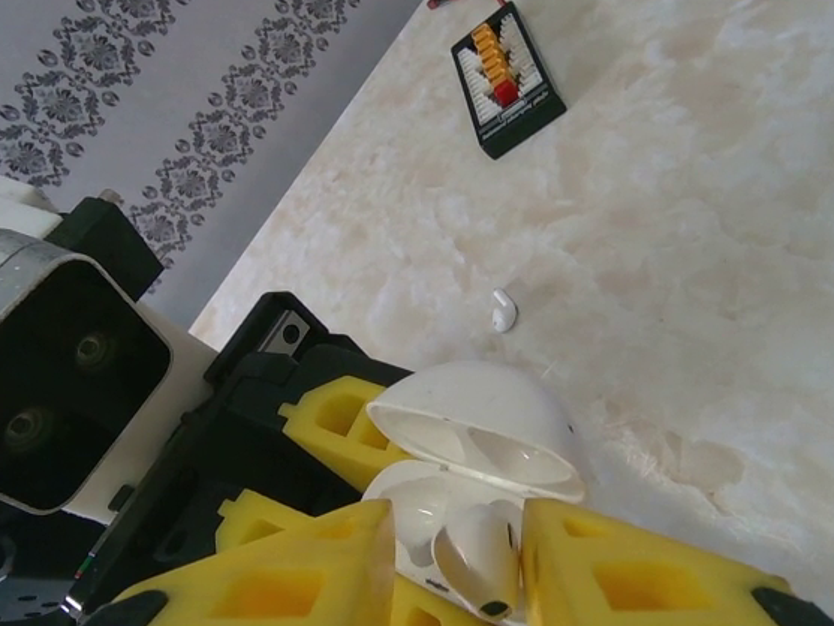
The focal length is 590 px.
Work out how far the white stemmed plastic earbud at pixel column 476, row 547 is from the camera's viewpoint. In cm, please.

8.9 centimeters

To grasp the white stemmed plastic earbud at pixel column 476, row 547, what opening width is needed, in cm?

1.2 centimeters

